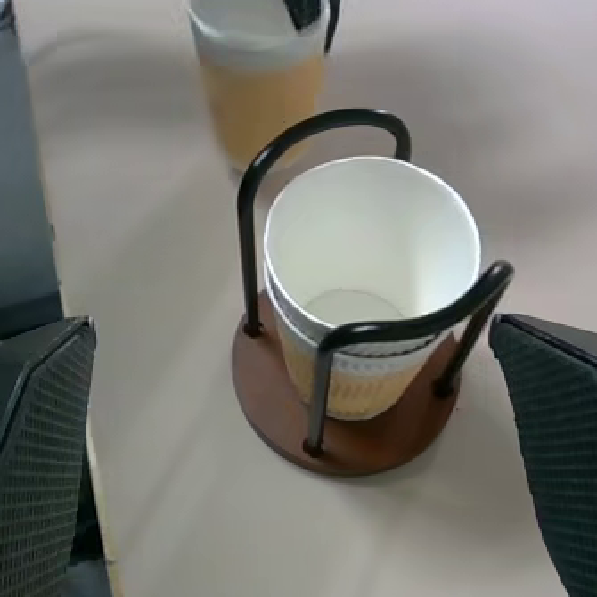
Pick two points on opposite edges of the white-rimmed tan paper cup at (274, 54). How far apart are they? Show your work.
Physical span ~ 5.9 cm
Opposite edges: (201, 71), (325, 44)
Span in the image = sqrt((325 - 201)**2 + (71 - 44)**2) = 127 px
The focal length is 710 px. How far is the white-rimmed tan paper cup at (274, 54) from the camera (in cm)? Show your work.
Depth = focal length * physical span / span in the image = 710 * 5.9 / 127 = 33.0 cm
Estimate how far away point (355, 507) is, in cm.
29.5
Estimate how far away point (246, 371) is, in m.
0.323
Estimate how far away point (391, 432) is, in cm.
30.1
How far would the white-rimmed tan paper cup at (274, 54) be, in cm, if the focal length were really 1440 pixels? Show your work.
Depth = focal length * physical span / span in the image = 1440 * 5.9 / 127 = 66.9 cm
